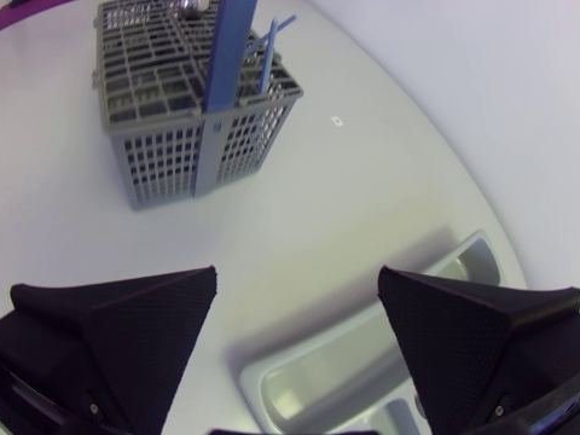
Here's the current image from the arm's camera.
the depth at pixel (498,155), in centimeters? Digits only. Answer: 42.7
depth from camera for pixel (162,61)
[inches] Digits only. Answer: 6.4
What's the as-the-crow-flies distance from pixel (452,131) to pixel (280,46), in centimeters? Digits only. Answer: 39.1
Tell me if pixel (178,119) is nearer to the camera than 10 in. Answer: Yes.
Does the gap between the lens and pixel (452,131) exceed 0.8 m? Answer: No.
